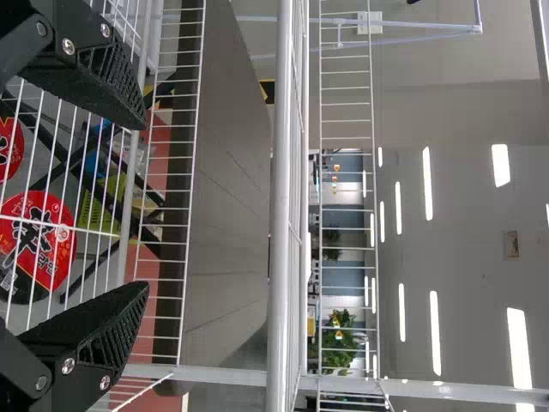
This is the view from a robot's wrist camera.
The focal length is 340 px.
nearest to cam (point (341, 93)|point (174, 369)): Point (174, 369)
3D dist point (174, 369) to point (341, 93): 1466mm
